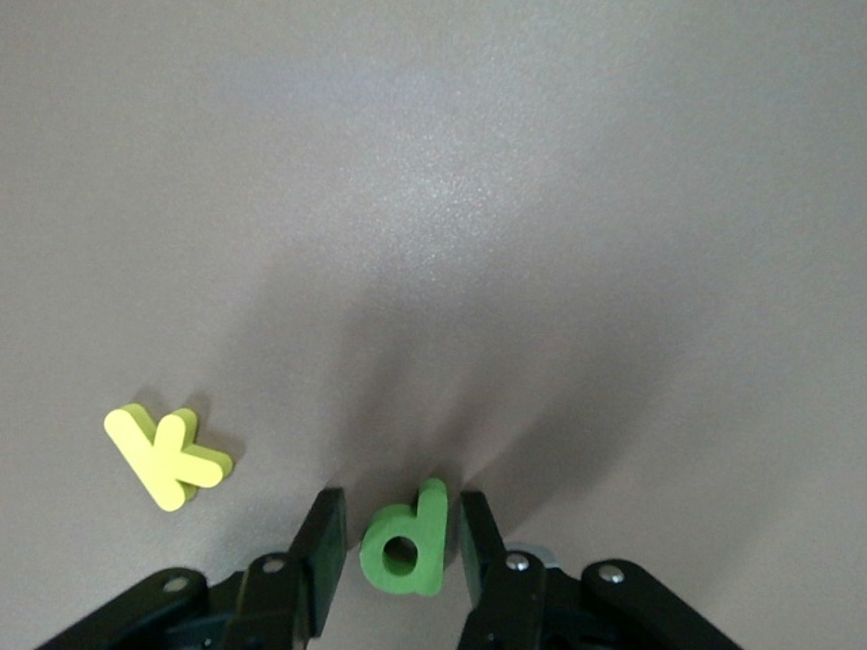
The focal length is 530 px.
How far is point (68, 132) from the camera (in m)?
0.147
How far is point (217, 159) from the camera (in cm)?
14.6
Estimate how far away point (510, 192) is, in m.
0.145
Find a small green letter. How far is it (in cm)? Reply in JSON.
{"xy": [404, 538], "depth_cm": 15.6}
